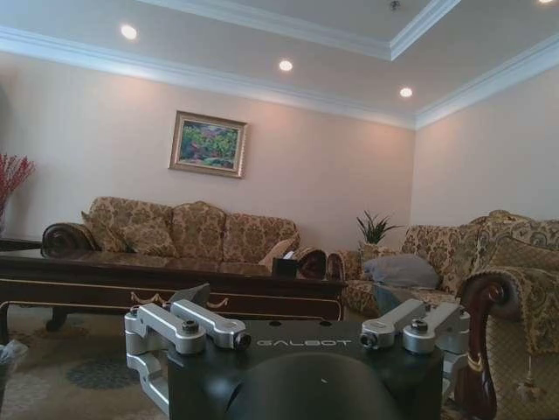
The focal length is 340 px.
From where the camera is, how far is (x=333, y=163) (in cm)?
410.1

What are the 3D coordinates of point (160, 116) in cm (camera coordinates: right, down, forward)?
(-123.6, -103.1, 366.6)

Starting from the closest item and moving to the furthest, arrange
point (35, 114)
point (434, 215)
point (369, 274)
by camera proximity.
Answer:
point (369, 274) → point (35, 114) → point (434, 215)

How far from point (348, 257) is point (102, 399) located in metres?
1.901

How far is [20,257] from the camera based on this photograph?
4.762ft

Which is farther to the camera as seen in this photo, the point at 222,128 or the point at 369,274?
the point at 222,128

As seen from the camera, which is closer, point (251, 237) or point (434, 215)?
point (251, 237)

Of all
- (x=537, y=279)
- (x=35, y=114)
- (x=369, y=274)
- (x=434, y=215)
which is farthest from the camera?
(x=434, y=215)

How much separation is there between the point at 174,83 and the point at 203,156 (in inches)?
33.77

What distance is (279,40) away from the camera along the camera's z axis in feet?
10.166

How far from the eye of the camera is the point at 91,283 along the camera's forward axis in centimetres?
153.0

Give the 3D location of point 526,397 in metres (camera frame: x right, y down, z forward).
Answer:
(0.928, 0.684, 1.253)

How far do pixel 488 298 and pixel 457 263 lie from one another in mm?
1025

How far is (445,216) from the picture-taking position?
3.716 m

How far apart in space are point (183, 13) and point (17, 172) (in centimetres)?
216.3

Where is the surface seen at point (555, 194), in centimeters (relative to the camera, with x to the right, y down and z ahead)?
(213.9, -13.7, 257.5)

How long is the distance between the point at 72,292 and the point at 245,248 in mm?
2003

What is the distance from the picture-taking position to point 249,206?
12.562 ft

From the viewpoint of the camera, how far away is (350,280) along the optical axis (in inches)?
101.60

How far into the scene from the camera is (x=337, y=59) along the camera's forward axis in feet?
10.909

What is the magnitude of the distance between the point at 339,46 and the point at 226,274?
246.3cm

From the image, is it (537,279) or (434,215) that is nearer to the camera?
(537,279)

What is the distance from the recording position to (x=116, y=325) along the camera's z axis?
232.5 cm
